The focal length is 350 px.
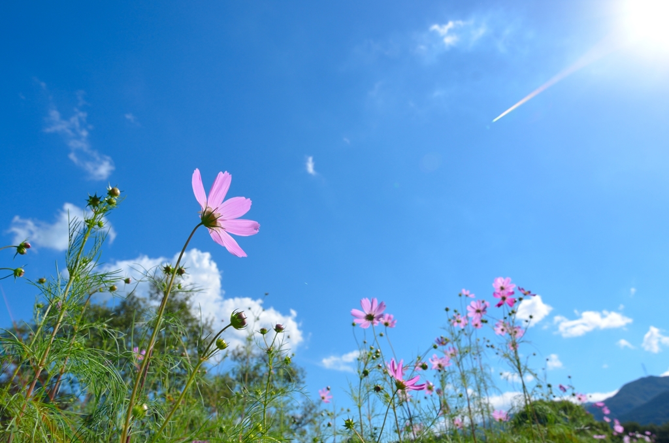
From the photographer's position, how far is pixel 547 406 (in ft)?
9.36

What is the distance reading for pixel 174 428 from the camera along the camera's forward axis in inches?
53.2

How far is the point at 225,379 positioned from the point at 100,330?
0.63m

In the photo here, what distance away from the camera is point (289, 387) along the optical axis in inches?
52.5

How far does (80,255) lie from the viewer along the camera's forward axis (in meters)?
1.00

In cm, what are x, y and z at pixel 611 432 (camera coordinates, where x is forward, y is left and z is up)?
(659, -515, -392)

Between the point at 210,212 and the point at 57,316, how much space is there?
0.52 m

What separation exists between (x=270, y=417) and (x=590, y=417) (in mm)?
8123

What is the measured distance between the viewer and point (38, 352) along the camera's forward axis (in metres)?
0.91

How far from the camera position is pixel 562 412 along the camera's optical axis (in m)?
3.21

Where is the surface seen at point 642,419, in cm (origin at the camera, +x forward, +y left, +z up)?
(4081, -3547, -2283)

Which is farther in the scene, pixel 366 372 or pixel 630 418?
pixel 630 418

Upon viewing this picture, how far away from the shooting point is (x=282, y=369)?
58.4 inches

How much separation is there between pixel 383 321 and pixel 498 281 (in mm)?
1371

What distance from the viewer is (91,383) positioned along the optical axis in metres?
1.02

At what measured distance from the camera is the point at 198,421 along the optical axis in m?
2.01

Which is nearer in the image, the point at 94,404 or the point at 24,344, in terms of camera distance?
the point at 24,344

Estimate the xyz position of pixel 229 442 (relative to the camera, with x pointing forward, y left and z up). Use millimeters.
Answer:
(758, 224, -472)

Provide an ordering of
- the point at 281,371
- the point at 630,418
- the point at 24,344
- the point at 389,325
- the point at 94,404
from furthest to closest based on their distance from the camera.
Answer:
1. the point at 630,418
2. the point at 389,325
3. the point at 281,371
4. the point at 94,404
5. the point at 24,344

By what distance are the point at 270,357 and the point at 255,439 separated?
1.00 feet

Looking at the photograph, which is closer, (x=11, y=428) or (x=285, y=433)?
(x=11, y=428)

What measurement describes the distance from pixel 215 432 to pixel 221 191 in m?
0.67

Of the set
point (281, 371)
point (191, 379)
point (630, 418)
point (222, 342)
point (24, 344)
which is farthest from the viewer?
point (630, 418)
